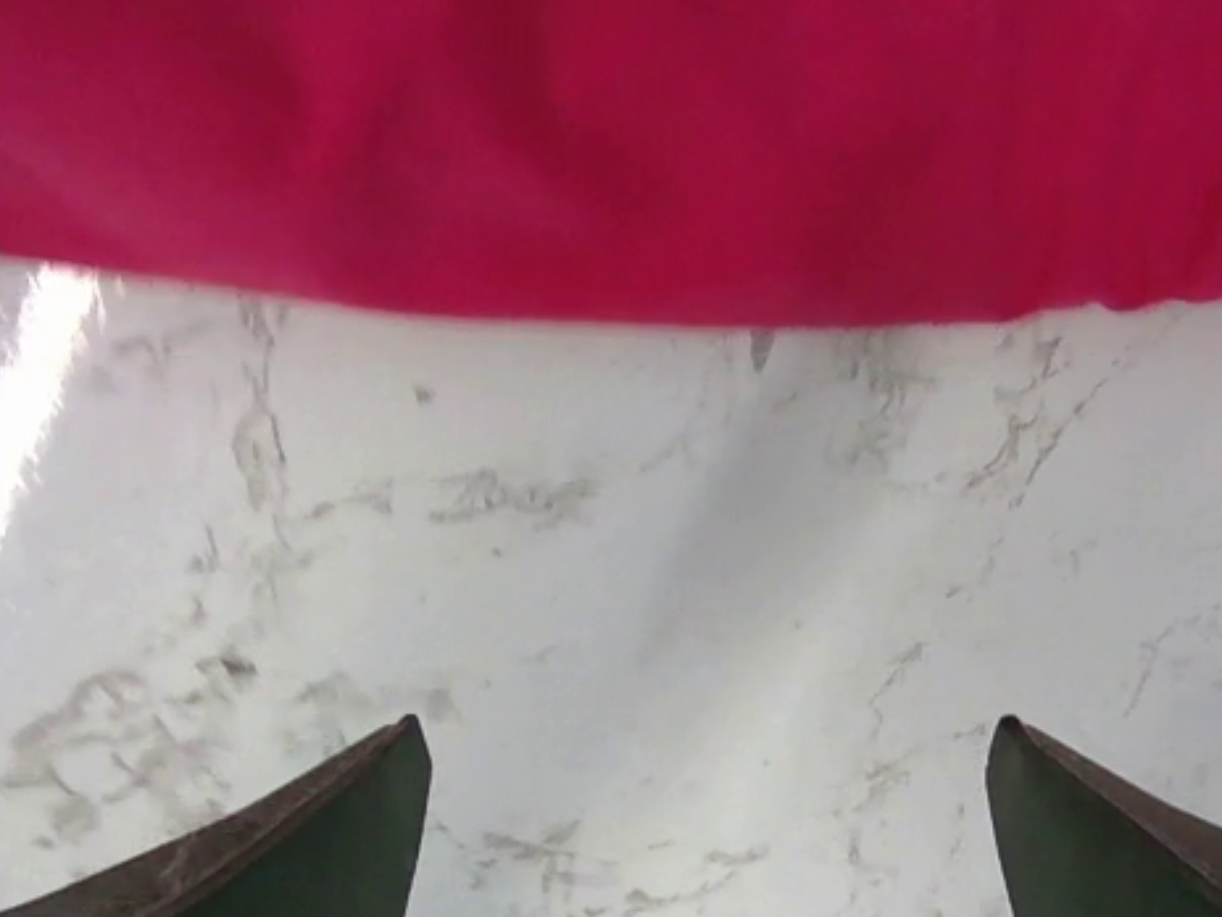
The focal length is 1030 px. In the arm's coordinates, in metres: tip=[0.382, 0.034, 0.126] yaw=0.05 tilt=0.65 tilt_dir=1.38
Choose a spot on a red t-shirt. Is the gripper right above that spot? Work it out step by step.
Red t-shirt: pixel (722, 135)
Spot straight below the gripper: (625, 591)
Gap right in the picture ≈ 0.021 m
Gap up in the picture ≈ 0.102 m
Picture right, in the arm's axes = (cos(yaw), sin(yaw)) = (cos(0.05), sin(0.05)) = (0.999, 0.050)
Picture up, in the arm's axes = (-sin(yaw), cos(yaw)) = (-0.050, 0.999)
Move = gap right × picture right + gap up × picture up = 0.021 × (0.999, 0.050) + 0.102 × (-0.050, 0.999) = (0.016, 0.103) m
Target = tip + move = (0.382, 0.034) + (0.016, 0.103) = (0.398, 0.137) m
Distance to move = √(0.016² + 0.103²) = 0.104 m
Lined up (within 0.02 m)? 0.104 ≥ 0.02, so no
